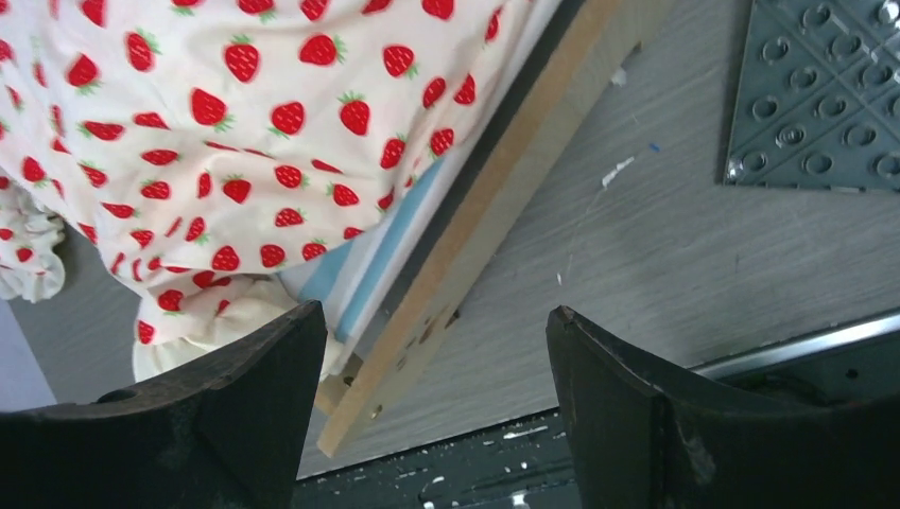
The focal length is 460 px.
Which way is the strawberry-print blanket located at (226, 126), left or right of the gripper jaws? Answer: left
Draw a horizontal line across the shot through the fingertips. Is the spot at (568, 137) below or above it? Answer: above
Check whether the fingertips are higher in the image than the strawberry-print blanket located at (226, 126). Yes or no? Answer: no
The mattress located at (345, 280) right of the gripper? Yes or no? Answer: no
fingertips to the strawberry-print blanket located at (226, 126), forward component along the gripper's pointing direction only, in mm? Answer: about 108 mm
